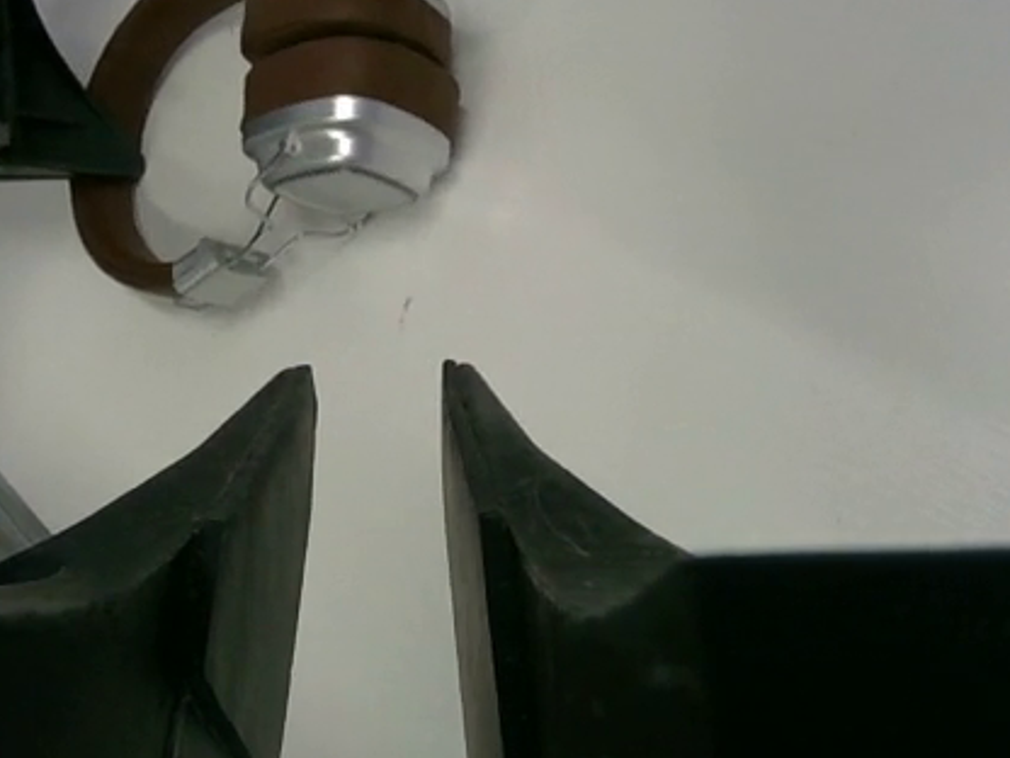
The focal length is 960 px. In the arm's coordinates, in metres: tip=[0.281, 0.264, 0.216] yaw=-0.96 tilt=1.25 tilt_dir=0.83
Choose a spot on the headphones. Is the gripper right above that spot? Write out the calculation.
Headphones: at (348, 86)
Where the gripper would land: (717, 475)
Error right in the image ≈ -0.096 m
Error up in the image ≈ 0.133 m
Image right, in the arm's axes = (cos(yaw), sin(yaw)) = (cos(-0.96), sin(-0.96)) = (0.574, -0.819)
Image up, in the arm's axes = (-sin(yaw), cos(yaw)) = (0.819, 0.574)
Move = error right × image right + error up × image up = -0.096 × (0.574, -0.819) + 0.133 × (0.819, 0.574) = (0.054, 0.155) m
Target = tip + move = (0.281, 0.264) + (0.054, 0.155) = (0.335, 0.419) m
Distance to move = √(0.054² + 0.155²) = 0.164 m
Lined up (within 0.02 m)? 0.164 ≥ 0.02, so no
